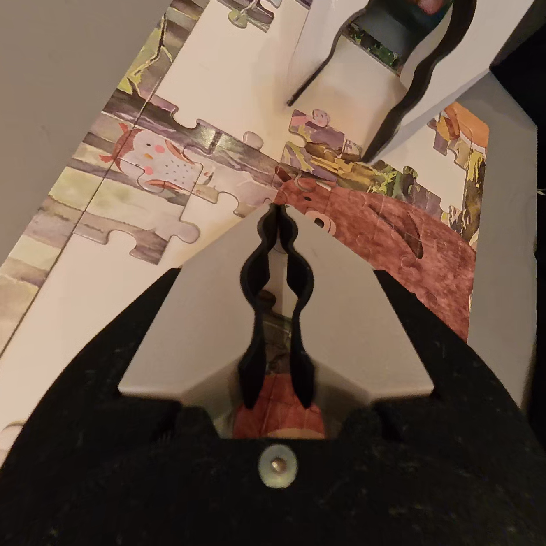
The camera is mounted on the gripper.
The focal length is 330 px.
The camera's distance to point column 509, row 472 comes out to two inches.
Measured from the camera, point column 267, row 403 is six inches away.
Between point column 234, row 354 and point column 340, row 54, the nearer to the camera turns out to be point column 234, row 354.
The distance between the lens and point column 228, row 528 is two inches.
